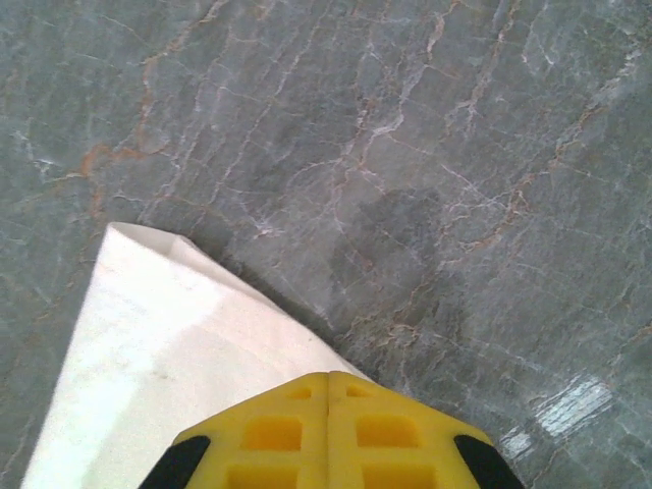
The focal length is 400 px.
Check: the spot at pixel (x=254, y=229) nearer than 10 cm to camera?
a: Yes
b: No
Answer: b: No
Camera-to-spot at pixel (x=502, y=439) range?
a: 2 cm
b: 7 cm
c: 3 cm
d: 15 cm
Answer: d: 15 cm
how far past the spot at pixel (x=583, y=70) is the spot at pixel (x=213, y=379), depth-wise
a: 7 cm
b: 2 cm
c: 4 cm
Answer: b: 2 cm
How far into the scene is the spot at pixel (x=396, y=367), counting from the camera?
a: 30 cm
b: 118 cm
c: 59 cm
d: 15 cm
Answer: d: 15 cm
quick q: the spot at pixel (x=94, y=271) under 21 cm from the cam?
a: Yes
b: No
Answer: a: Yes
